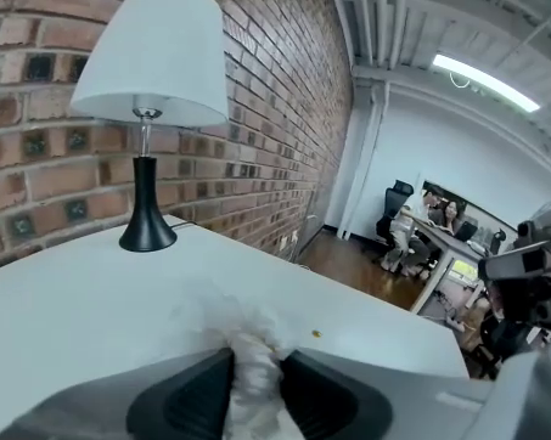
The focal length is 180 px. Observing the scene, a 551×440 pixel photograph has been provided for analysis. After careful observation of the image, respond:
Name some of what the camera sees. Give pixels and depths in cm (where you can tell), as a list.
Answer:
- crumpled white tissue (252, 396): 6.7 cm
- smooth white desk (39, 316)

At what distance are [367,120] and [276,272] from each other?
124.27 inches

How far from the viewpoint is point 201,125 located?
0.297m

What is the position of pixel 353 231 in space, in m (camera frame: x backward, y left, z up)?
(-2.962, -1.278, -0.162)

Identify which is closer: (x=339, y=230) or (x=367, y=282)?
(x=367, y=282)

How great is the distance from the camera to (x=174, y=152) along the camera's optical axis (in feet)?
1.281

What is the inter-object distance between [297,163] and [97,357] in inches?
47.21

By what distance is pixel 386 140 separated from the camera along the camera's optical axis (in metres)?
2.579

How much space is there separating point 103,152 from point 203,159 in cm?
26.0

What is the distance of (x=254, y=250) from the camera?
31.2 cm

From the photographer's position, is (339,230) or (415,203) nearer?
(415,203)

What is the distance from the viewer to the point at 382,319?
0.670 feet

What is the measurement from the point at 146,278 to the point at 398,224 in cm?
271.1

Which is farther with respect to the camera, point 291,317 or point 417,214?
point 417,214

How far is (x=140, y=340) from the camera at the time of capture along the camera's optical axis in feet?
0.344

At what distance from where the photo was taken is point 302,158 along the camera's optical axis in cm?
120.7

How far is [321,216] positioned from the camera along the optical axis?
2581 mm

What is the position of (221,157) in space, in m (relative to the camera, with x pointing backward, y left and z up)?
(-0.544, 0.157, 0.195)
